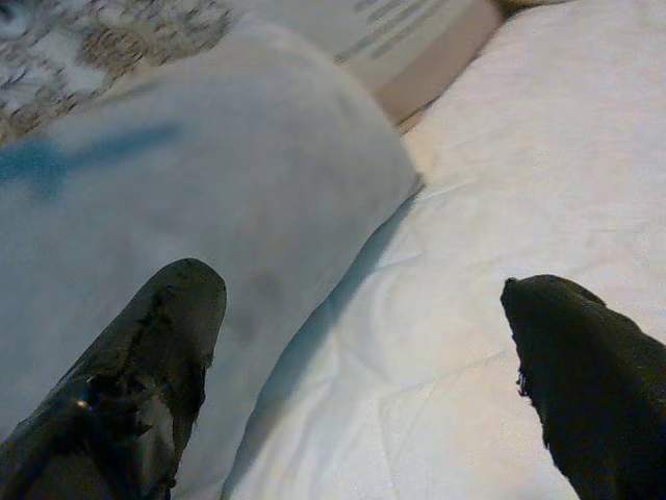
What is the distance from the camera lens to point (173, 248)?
22.0 centimetres

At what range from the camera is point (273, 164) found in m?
0.264

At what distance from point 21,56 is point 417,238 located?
0.321 metres

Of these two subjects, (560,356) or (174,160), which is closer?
(560,356)

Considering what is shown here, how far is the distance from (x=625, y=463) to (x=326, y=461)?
0.647 ft

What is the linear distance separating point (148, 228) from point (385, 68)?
40.6 centimetres

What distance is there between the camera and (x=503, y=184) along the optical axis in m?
0.385

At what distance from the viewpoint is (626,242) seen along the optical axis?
11.01 inches

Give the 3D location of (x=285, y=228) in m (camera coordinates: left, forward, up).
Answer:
(0.030, 0.263, 0.012)

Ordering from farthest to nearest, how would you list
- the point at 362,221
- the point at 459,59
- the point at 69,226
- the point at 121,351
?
the point at 459,59 → the point at 362,221 → the point at 69,226 → the point at 121,351

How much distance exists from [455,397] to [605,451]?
169 mm

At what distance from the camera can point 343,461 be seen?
0.228 meters

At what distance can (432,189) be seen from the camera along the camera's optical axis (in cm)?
42.4

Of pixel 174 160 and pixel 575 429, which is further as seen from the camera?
pixel 174 160

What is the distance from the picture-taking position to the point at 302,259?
0.273m

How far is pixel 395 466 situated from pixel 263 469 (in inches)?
3.42

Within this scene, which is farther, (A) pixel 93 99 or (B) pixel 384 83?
(B) pixel 384 83

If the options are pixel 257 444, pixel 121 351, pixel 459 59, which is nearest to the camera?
pixel 121 351

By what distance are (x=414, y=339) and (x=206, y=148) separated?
0.176 metres

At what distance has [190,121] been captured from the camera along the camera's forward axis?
0.806 ft

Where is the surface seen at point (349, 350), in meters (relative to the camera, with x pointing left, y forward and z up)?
(-0.011, 0.297, -0.073)

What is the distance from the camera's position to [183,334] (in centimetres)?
7.6

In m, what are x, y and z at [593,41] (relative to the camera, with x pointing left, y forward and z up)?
(-0.357, 0.576, 0.283)
